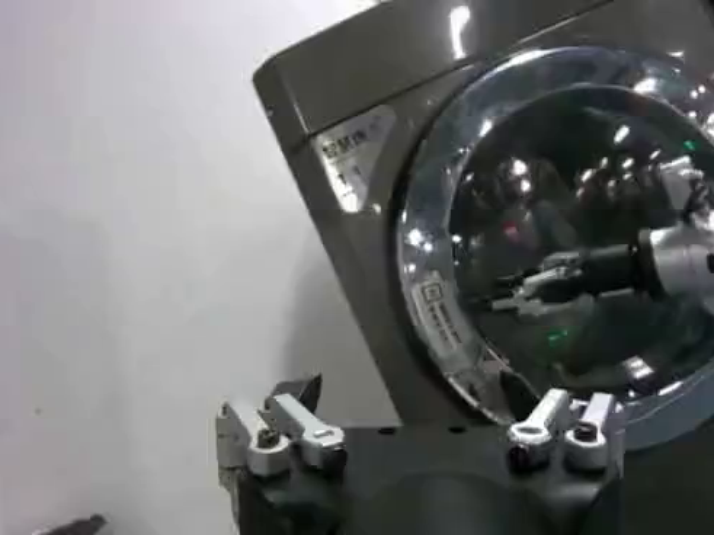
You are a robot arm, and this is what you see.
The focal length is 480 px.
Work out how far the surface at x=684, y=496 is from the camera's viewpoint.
around 612 mm
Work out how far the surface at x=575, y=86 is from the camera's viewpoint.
around 654 mm
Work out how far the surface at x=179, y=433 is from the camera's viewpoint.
around 1343 mm
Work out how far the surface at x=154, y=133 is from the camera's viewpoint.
around 1421 mm
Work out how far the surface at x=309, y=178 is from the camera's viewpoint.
around 730 mm
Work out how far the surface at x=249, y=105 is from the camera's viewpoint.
around 1391 mm
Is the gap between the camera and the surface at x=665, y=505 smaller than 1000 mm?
yes
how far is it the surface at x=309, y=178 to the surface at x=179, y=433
around 944 mm
